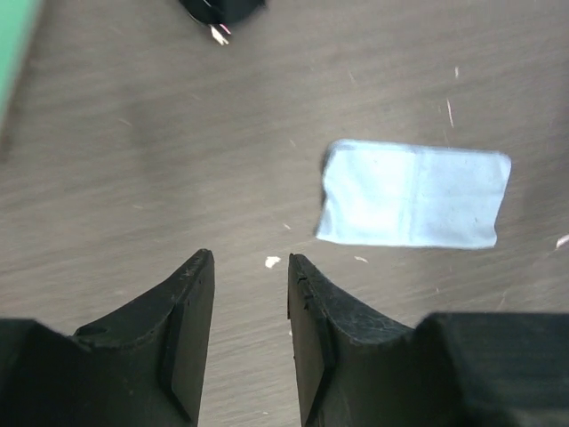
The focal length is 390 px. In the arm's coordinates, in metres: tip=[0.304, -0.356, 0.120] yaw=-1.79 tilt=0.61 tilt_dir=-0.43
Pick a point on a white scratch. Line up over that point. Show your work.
White scratch: at (561, 240)
Where the gripper would land: (228, 198)
Gap right in the picture ≈ 0.255 m
Gap up in the picture ≈ -0.040 m
Picture right, in the arm's axes = (cos(yaw), sin(yaw)) = (cos(-1.79), sin(-1.79)) = (-0.217, -0.976)
Picture up, in the arm's axes = (-sin(yaw), cos(yaw)) = (0.976, -0.217)
Move = gap right * picture right + gap up * picture up = 0.255 * (-0.217, -0.976) + (-0.040) * (0.976, -0.217) = (-0.094, -0.240) m
Target = tip + move = (0.304, -0.356) + (-0.094, -0.240) = (0.210, -0.596) m
Length of the move = sqrt((-0.094)^2 + (-0.240)^2) = 0.258 m
Lined up to begin with (within 0.02 m)? 0.258 >= 0.02, so no
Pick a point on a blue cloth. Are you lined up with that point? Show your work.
Blue cloth: at (414, 195)
Where the gripper would land: (228, 198)
Gap right in the picture ≈ 0.128 m
Gap up in the picture ≈ 0.000 m
Picture right, in the arm's axes = (cos(yaw), sin(yaw)) = (cos(-1.79), sin(-1.79)) = (-0.217, -0.976)
Picture up, in the arm's axes = (-sin(yaw), cos(yaw)) = (0.976, -0.217)
Move = gap right * picture right + gap up * picture up = 0.128 * (-0.217, -0.976) + 0.000 * (0.976, -0.217) = (-0.028, -0.125) m
Target = tip + move = (0.304, -0.356) + (-0.028, -0.125) = (0.276, -0.481) m
Length of the move = sqrt((-0.028)^2 + (-0.125)^2) = 0.128 m
Lined up (within 0.02 m)? 0.128 >= 0.02, so no
